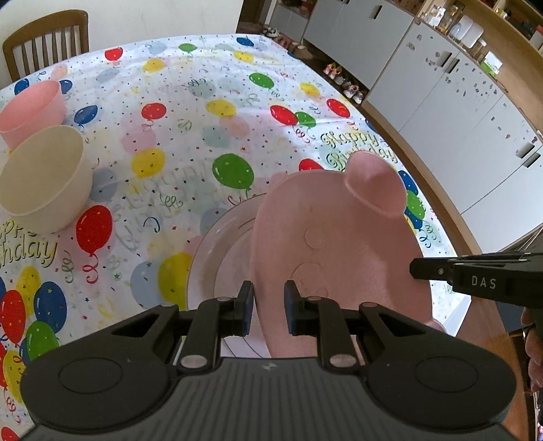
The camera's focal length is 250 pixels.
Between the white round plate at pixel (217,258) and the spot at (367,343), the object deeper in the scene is the white round plate at pixel (217,258).
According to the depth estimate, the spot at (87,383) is 41 mm from the camera.
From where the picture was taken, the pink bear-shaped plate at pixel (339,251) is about 209 mm away.
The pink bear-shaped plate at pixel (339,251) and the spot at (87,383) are 199 mm apart.
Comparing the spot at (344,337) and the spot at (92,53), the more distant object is the spot at (92,53).
